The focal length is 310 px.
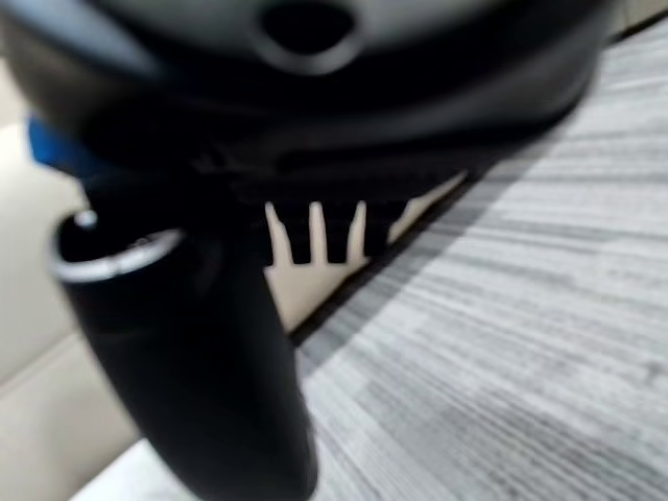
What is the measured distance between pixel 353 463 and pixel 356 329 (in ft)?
0.587

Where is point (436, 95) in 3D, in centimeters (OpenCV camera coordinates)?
(1.6, -2.6, 5.0)

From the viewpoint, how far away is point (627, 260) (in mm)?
339

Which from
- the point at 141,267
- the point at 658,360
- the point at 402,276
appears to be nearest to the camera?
the point at 141,267

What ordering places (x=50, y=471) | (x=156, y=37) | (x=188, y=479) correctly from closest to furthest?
(x=156, y=37), (x=188, y=479), (x=50, y=471)

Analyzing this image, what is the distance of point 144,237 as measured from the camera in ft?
0.230

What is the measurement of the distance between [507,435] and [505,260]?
23.8 cm

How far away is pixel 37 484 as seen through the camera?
1.047 ft

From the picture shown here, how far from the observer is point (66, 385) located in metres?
0.319

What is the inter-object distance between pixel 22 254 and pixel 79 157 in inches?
13.09

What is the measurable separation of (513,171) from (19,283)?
28.71 inches

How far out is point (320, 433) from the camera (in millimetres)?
361

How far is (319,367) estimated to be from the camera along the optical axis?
437mm

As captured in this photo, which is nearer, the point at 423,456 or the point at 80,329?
the point at 80,329

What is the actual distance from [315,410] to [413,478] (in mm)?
140

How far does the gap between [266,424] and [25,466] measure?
40.7 centimetres

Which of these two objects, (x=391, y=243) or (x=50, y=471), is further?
(x=391, y=243)

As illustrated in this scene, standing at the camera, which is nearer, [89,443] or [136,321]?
[136,321]

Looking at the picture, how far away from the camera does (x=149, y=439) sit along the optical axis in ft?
0.265

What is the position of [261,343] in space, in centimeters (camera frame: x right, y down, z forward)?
(-1.8, 2.1, 8.1)

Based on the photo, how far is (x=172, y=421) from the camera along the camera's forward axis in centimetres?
7.6

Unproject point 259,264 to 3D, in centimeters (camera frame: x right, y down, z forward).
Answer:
(-1.9, 0.1, 8.1)

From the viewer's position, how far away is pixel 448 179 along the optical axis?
0.240 ft
